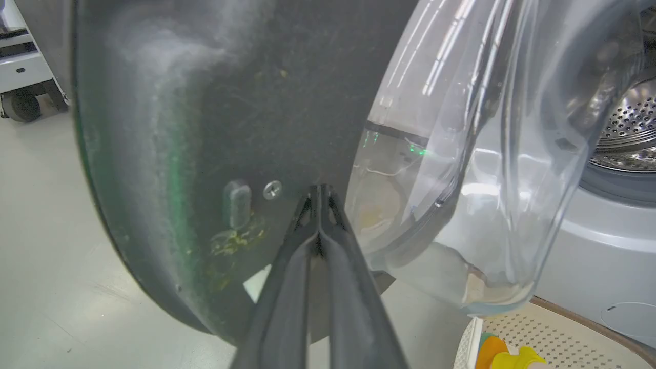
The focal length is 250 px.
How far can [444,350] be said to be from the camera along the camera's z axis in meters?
0.494

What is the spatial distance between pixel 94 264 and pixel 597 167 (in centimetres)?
114.6

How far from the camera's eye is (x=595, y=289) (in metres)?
0.453

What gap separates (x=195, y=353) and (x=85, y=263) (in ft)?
1.463

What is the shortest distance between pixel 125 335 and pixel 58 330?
161 millimetres

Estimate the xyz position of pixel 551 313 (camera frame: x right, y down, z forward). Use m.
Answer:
(0.395, 0.235, 0.409)

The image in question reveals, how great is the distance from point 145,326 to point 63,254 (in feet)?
1.251

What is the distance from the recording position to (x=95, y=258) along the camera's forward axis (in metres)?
0.676

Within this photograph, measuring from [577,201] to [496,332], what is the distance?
283mm

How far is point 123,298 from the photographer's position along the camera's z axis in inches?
23.32

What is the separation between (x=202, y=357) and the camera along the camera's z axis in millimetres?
498

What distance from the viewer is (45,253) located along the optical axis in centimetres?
67.1

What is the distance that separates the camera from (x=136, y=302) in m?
0.585

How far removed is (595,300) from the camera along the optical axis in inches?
18.33

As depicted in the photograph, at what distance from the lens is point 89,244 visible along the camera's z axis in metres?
0.699

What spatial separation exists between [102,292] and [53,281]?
0.152 meters

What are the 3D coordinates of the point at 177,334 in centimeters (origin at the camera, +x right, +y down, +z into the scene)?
(-31.9, 34.1, 53.1)

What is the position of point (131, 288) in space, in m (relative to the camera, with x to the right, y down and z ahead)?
(-0.484, 0.276, 0.611)
